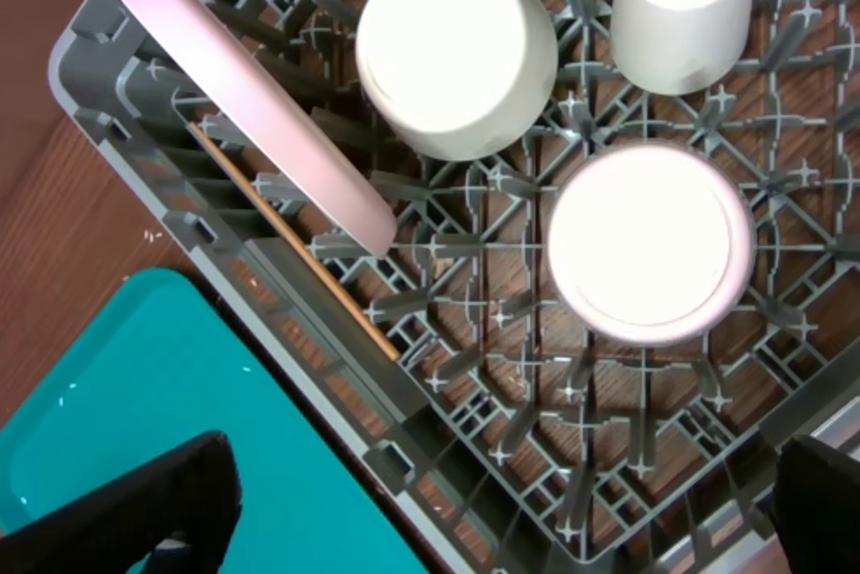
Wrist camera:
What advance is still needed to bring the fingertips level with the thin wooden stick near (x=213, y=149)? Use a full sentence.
Ignoring sideways offset, the thin wooden stick near (x=213, y=149) is ahead of the fingertips along the approach axis by 13.7 inches.
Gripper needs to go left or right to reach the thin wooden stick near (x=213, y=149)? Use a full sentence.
For alignment with the thin wooden stick near (x=213, y=149), the direction of travel is left.
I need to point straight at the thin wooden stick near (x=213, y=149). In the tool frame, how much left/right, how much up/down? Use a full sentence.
The sideways and vertical offset from the gripper's axis to the thin wooden stick near (x=213, y=149) is 8.8 inches left and 1.2 inches down.
